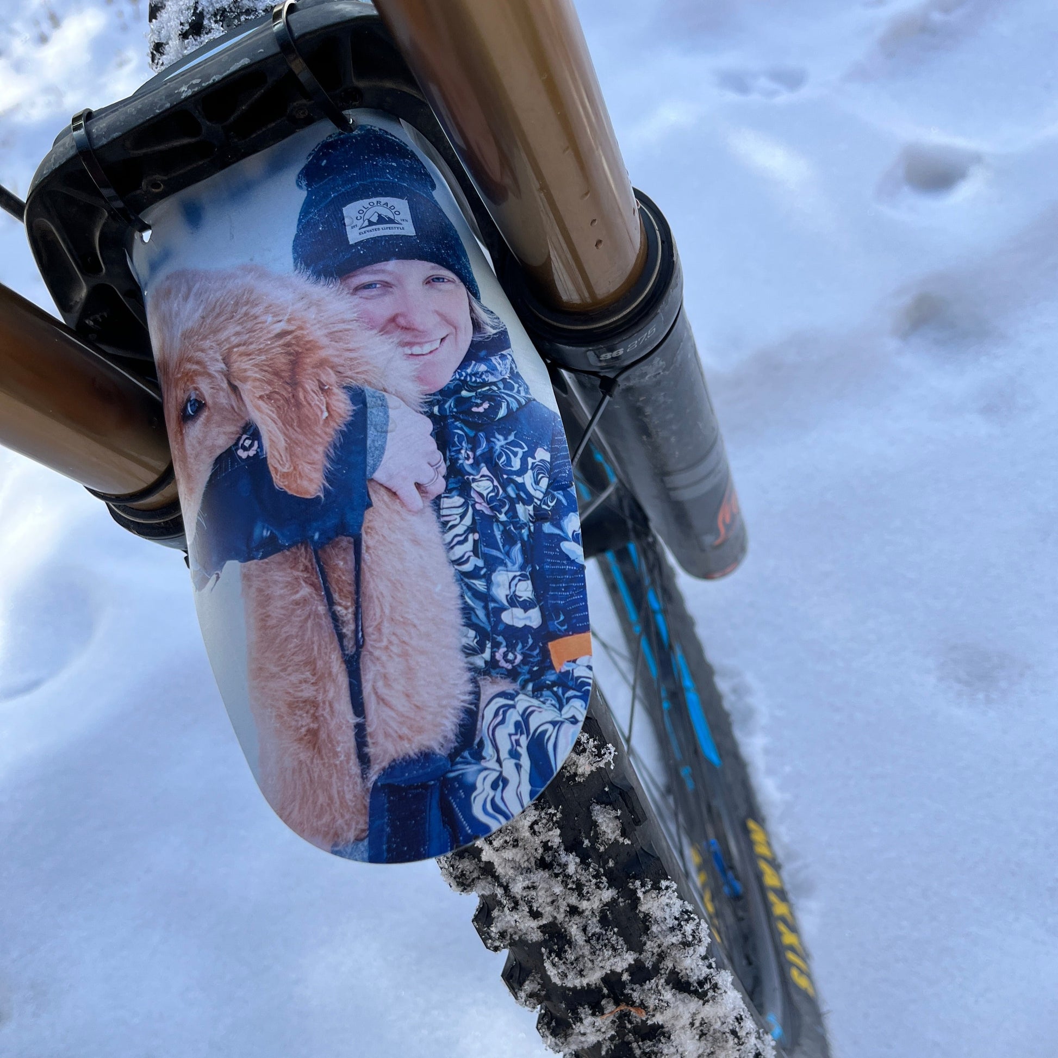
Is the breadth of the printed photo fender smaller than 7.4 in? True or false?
True

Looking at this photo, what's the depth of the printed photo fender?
The camera is 14.4 in from the printed photo fender.

